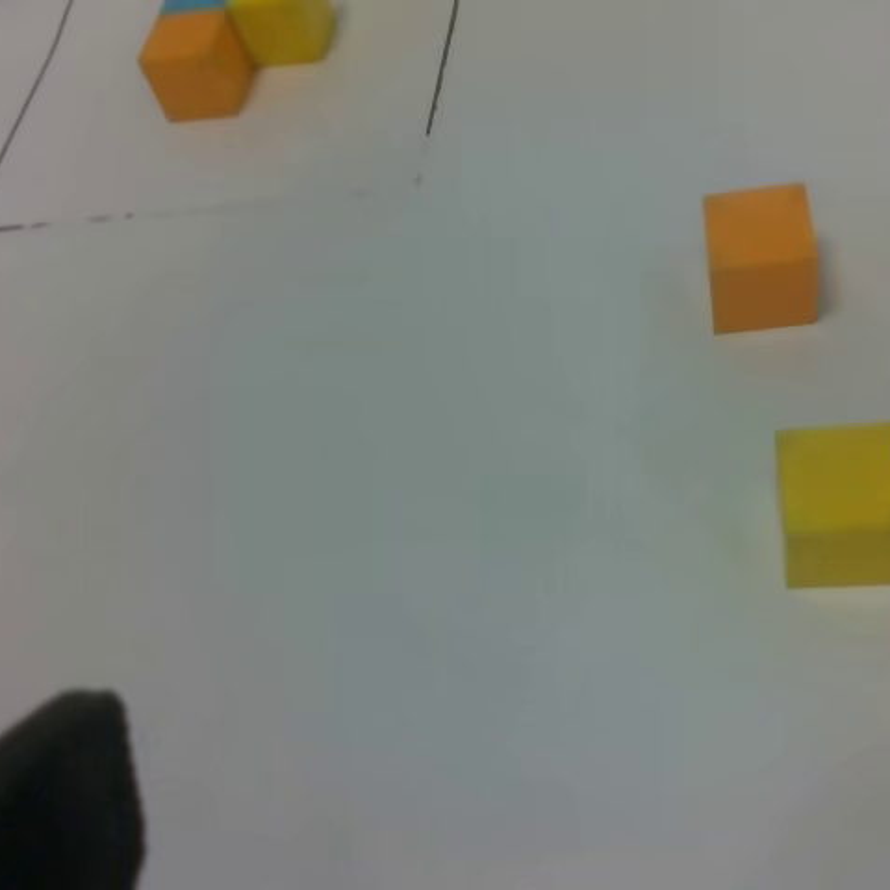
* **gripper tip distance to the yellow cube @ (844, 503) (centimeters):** 25.9
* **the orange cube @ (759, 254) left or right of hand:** right
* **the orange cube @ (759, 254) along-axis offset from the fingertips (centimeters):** 32.6
